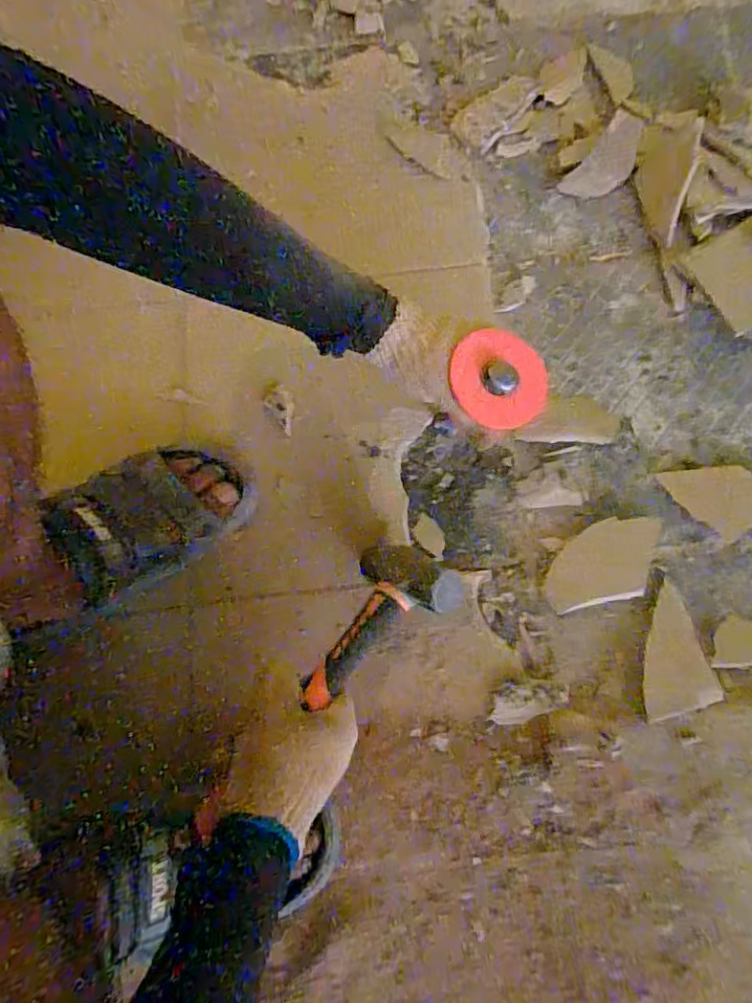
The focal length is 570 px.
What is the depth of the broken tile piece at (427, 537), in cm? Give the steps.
Endpoints: (411, 525), (444, 549)
Real span ~ 4.0 cm
Span in the image = sqrt((444 - 411)**2 + (549 - 525)**2) = 41 px
Depth = focal length * real span / span in the image = 570 * 4.0 / 41 = 55.6 cm
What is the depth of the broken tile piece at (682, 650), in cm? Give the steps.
Endpoints: (663, 580), (713, 705)
Real span ~ 12.5 cm
Span in the image = sqrt((713 - 663)**2 + (705 - 580)**2) = 135 px
Depth = focal length * real span / span in the image = 570 * 12.5 / 135 = 52.8 cm
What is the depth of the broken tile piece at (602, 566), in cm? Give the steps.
Endpoints: (545, 576), (657, 550)
Real span ~ 11.0 cm
Span in the image = sqrt((657 - 545)**2 + (576 - 550)**2) = 115 px
Depth = focal length * real span / span in the image = 570 * 11.0 / 115 = 54.5 cm
